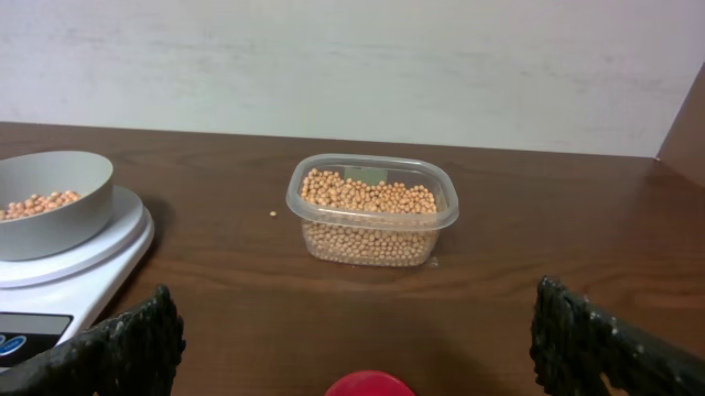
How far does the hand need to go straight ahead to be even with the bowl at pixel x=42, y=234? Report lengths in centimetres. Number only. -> 15.3
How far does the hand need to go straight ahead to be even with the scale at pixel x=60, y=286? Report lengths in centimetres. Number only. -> 15.1
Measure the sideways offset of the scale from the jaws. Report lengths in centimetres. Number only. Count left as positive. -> +23.0
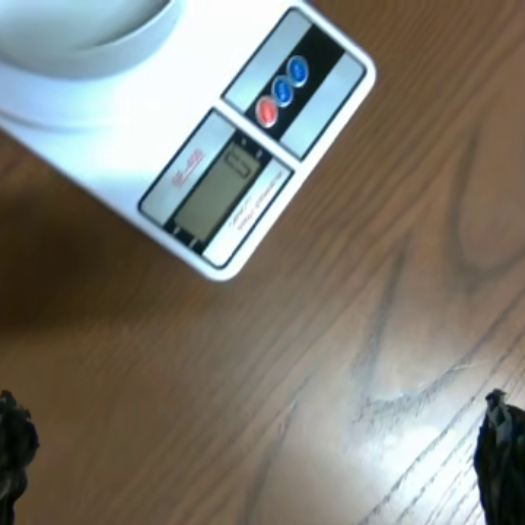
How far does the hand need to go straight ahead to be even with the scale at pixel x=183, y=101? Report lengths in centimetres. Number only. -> 18.7
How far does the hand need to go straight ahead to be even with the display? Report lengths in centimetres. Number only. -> 17.6
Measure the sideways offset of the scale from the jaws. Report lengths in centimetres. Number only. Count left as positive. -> +3.9
